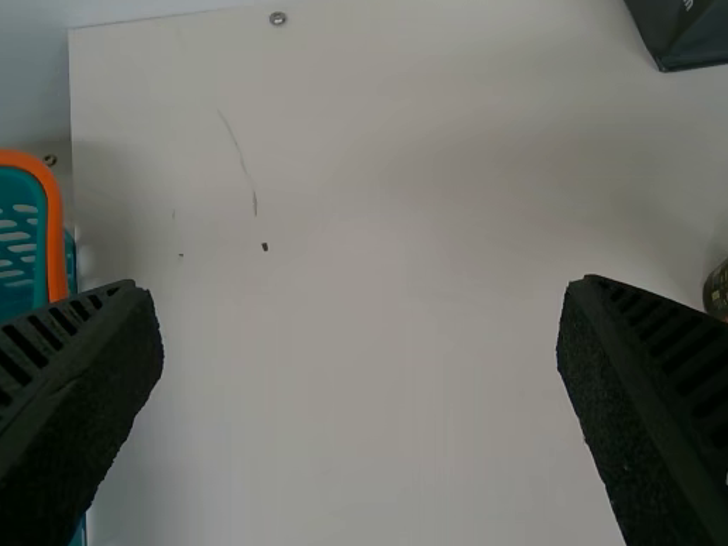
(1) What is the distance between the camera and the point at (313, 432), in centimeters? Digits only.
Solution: 35.7
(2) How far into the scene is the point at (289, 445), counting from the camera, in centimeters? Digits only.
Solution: 35.4
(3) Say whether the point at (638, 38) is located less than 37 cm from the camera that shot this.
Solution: No.
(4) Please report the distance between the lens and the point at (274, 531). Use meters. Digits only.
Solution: 0.339
